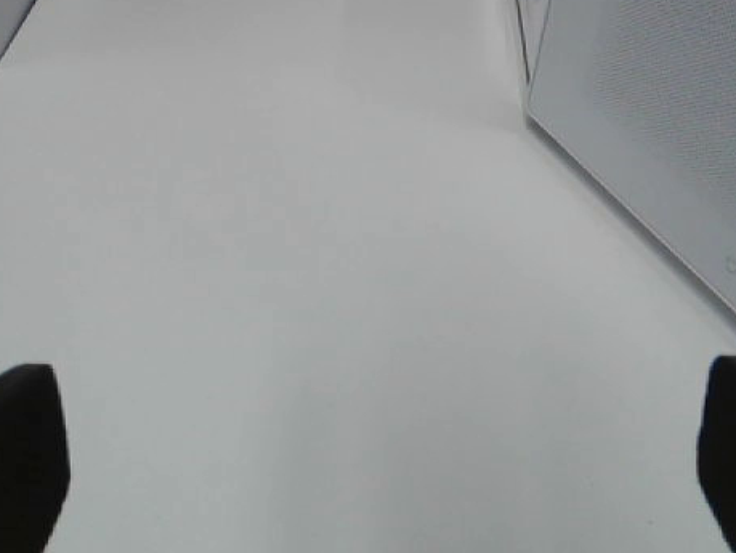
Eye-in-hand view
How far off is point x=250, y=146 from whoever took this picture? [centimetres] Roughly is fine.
52 centimetres
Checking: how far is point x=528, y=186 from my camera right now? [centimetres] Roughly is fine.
50 centimetres
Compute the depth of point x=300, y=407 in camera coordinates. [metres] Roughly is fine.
0.40 metres
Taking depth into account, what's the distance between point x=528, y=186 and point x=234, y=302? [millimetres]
197 millimetres
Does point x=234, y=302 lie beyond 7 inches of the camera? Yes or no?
Yes
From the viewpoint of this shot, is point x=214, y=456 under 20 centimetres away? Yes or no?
No
